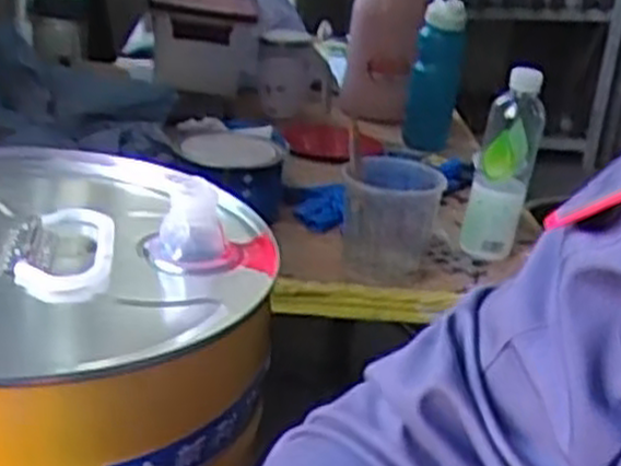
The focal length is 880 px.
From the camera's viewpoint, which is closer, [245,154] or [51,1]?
[245,154]

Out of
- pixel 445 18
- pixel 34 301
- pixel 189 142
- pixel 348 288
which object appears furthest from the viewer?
pixel 445 18

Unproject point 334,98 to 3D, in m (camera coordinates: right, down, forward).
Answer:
(0.038, -0.216, 1.415)

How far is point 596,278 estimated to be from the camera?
277 mm

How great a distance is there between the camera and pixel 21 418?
0.332m

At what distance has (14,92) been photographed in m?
1.170

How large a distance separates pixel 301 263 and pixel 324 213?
160mm

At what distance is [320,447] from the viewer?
0.334 m

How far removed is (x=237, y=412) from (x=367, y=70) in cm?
107.5

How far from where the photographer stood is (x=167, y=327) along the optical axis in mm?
392

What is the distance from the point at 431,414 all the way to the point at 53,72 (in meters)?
0.975

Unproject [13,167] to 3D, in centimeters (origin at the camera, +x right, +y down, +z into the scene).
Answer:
(-17.9, -3.9, 52.2)

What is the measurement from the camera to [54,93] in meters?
1.179

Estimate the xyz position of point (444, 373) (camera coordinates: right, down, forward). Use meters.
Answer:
(0.048, 0.050, 0.316)

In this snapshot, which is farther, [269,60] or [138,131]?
[269,60]

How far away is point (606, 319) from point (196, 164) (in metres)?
0.815

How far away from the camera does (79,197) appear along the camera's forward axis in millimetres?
533

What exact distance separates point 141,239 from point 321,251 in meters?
0.527

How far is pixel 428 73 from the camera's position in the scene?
1.273 m

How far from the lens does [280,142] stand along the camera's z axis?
1157 mm

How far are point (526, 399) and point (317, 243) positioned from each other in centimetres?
68.8

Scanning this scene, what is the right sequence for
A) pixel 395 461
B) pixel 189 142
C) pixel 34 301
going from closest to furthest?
pixel 395 461 → pixel 34 301 → pixel 189 142
